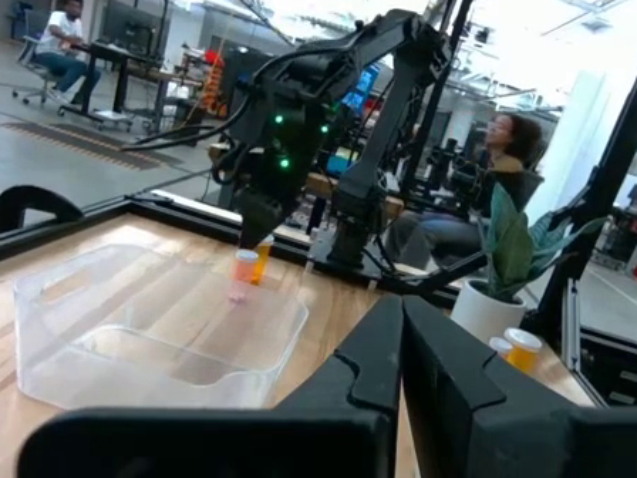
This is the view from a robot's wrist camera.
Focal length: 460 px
### Give me the depth of point column 533, row 64. Give it in feet. Just the number.
14.4

### Tell me if point column 128, row 205 is farther away than point column 110, row 34.
No

### Tell me the distance from the viewpoint to point column 161, row 83. Give it in feet. Just the number.
16.7

### Depth ordering question: point column 243, row 263 in front of point column 572, row 140 relative to the camera?
Yes

### Determine whether point column 241, row 400 is located at a distance greater than 2 ft from the camera.
No

